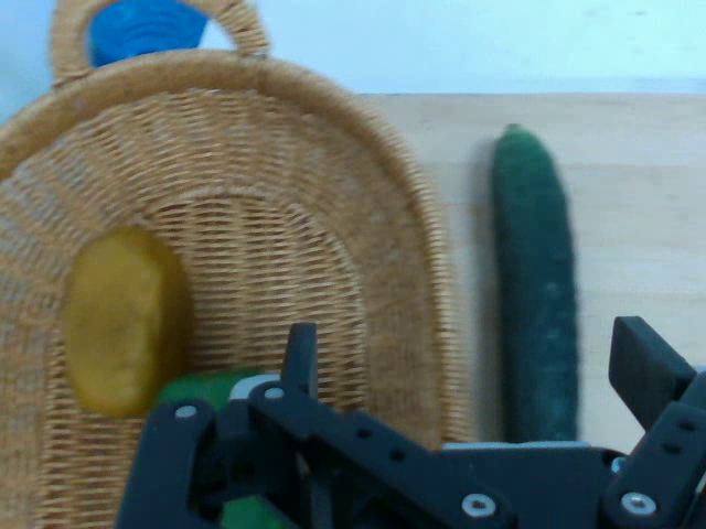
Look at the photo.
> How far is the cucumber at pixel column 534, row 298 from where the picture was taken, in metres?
0.31
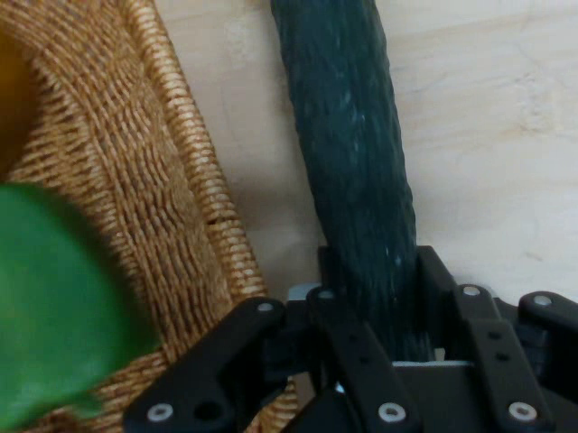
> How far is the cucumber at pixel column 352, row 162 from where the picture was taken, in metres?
0.17
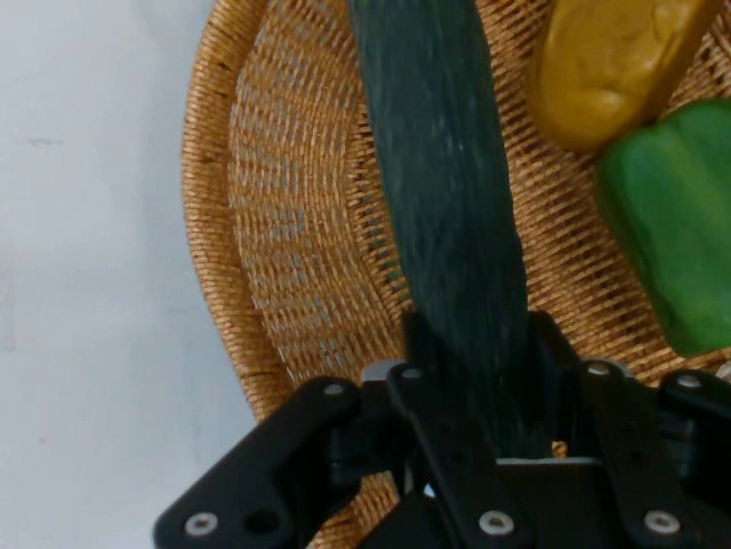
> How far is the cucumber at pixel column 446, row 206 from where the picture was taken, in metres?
0.17
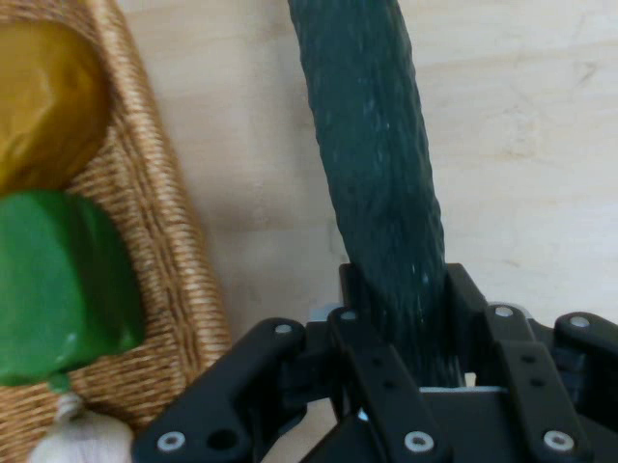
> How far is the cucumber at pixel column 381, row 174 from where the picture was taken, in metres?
0.17
